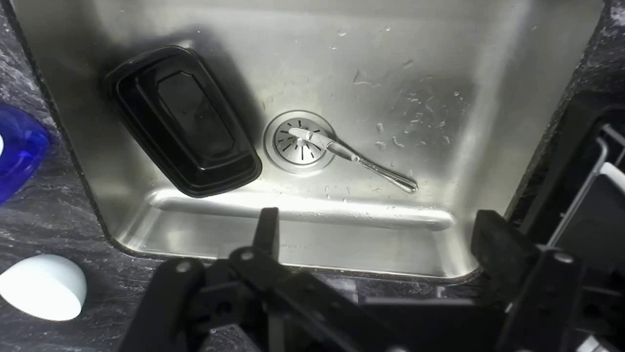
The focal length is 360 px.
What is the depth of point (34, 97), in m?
0.38
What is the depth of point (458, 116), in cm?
51.1
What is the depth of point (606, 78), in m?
0.32
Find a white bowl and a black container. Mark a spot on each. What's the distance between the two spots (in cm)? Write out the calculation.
White bowl: pixel (42, 282), depth ≈ 49.7 cm
Black container: pixel (181, 119), depth ≈ 53.8 cm
Gap across the image ≈ 29.3 cm
Depth gap = 53.8 − 49.7 = 4.1 cm
Distance = √(gap across the image² + depth gap²) = √(29.3² + 4.1²) = 29.6 cm
